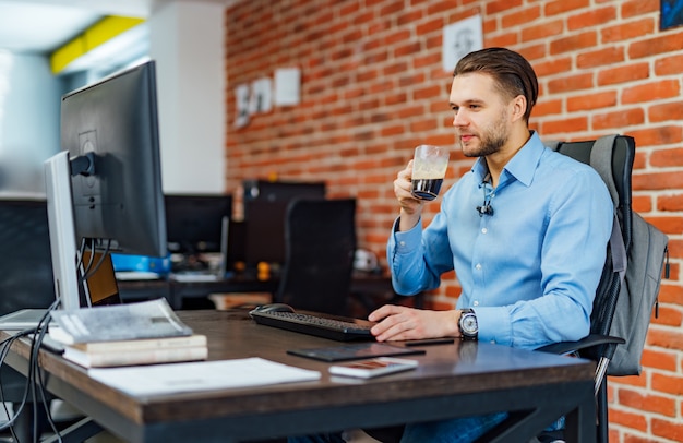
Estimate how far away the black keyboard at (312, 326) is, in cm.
178.9
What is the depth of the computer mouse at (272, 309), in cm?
201.7
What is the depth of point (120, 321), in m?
1.486
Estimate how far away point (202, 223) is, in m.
4.434
